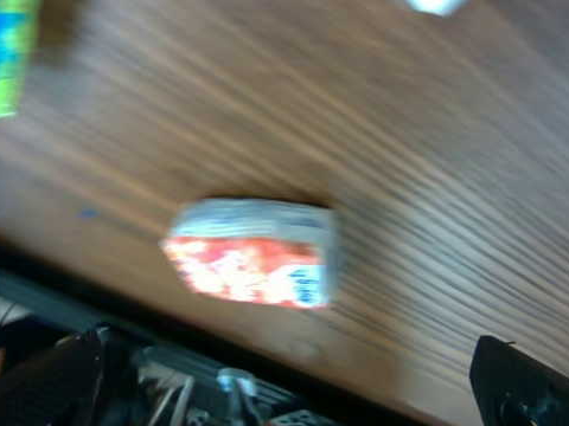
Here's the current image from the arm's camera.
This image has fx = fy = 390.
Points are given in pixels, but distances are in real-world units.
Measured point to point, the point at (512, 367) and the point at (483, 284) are 4.9 inches apart.
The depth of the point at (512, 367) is 3.1 inches.
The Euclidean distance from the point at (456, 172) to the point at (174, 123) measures 4.4 inches.
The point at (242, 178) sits 6.7 inches from the camera.
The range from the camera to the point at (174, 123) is 6.1 inches.
